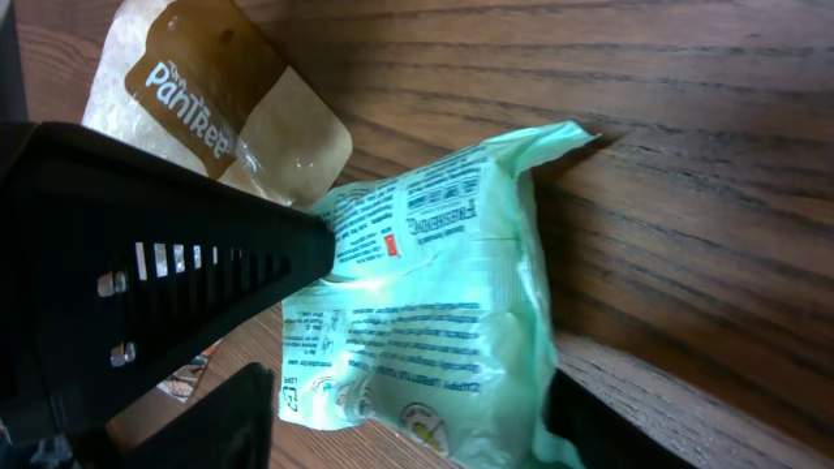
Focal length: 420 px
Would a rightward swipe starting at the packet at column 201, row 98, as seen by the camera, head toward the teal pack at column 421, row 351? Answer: yes
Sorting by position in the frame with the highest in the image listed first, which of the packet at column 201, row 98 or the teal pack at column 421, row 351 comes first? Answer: the packet
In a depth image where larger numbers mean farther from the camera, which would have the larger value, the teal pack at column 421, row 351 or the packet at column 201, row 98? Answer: the packet
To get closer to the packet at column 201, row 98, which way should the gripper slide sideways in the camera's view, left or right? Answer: left
